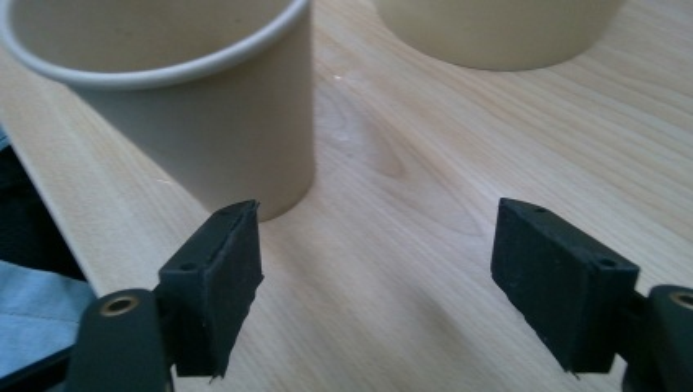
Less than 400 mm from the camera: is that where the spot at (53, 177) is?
Yes
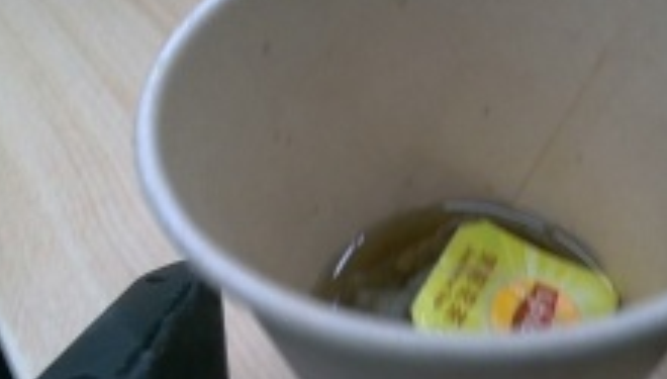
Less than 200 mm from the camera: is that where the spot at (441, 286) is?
Yes
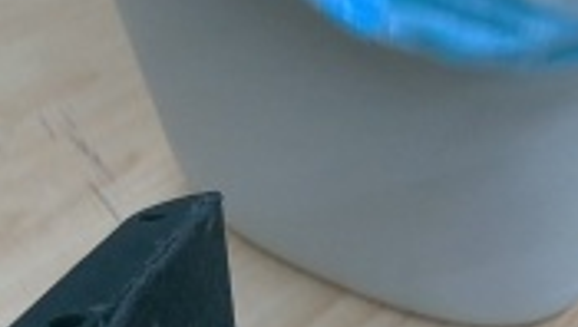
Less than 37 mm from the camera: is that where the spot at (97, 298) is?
No
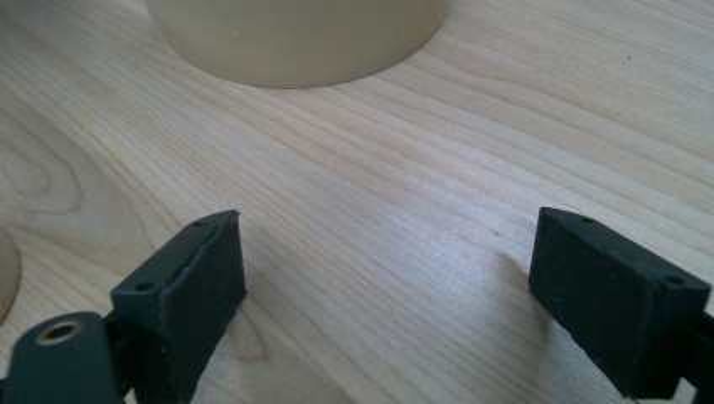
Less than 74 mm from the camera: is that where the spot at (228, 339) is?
No
